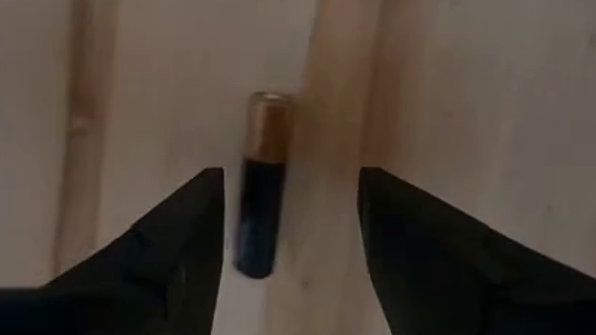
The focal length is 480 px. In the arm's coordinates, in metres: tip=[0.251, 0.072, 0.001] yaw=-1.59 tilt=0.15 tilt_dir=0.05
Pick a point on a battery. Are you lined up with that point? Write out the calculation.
Battery: pixel (263, 188)
Spot straight below the gripper: (287, 186)
Gap right in the image ≈ -0.005 m
Gap up in the image ≈ 0.000 m
Image right, in the arm's axes = (cos(yaw), sin(yaw)) = (cos(-1.59), sin(-1.59)) = (-0.019, -1.000)
Image up, in the arm's axes = (-sin(yaw), cos(yaw)) = (1.000, -0.019)
Move = gap right × image right + gap up × image up = -0.005 × (-0.019, -1.000) + 0.000 × (1.000, -0.019) = (0.000, 0.005) m
Goal = tip + move = (0.251, 0.072) + (0.000, 0.005) = (0.251, 0.077) m
Distance to move = √(0.000² + 0.005²) = 0.005 m
Lined up (within 0.02 m)? 0.005 < 0.02, so yes
